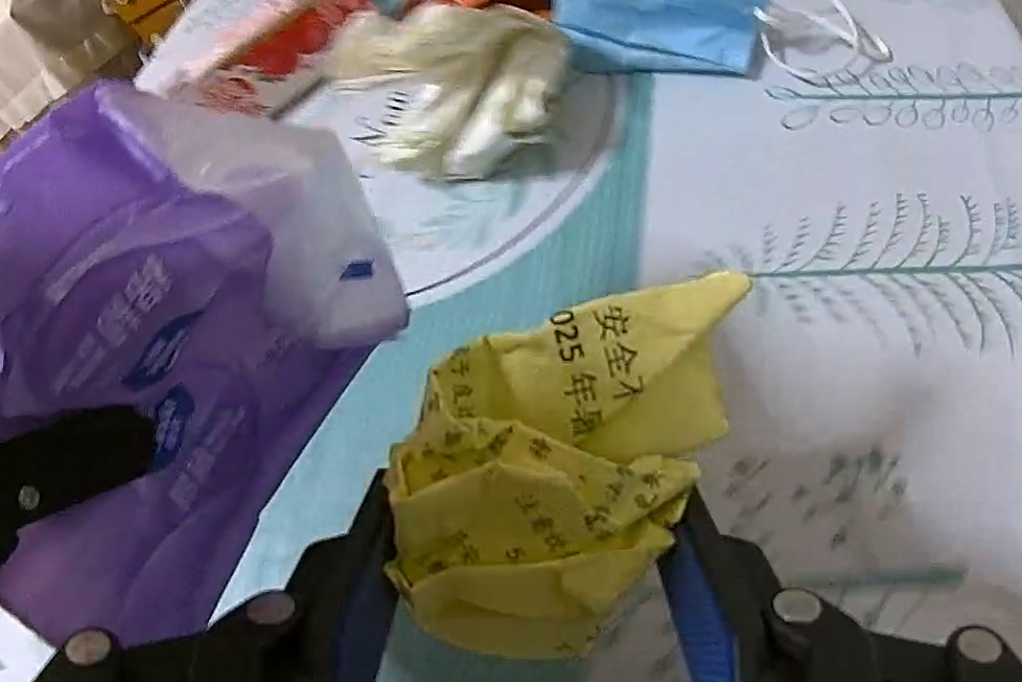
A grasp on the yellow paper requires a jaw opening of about 4.7 cm.
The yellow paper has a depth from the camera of 9.6 cm.
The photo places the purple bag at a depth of 11.4 cm.
